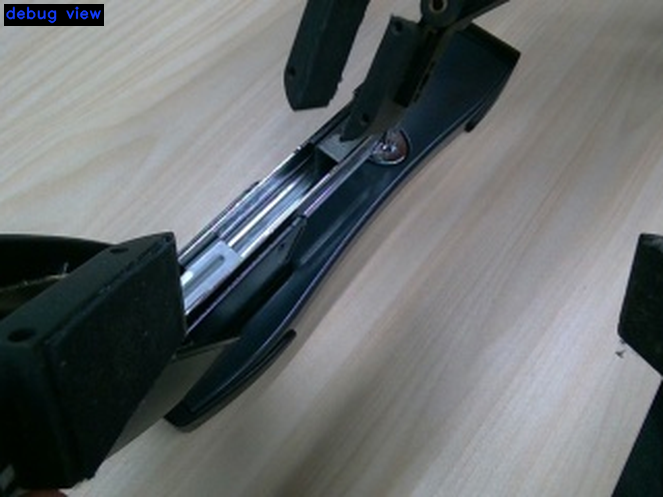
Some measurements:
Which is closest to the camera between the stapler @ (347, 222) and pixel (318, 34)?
pixel (318, 34)
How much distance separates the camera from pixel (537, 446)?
163 mm
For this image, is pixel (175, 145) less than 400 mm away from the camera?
yes
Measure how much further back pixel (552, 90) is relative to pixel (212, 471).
75 mm
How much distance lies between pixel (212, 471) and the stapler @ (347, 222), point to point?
103 mm
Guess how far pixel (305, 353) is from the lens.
175 mm
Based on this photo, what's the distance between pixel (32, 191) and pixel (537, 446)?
229 mm
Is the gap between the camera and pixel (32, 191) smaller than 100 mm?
no
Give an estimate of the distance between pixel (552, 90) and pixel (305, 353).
190 mm
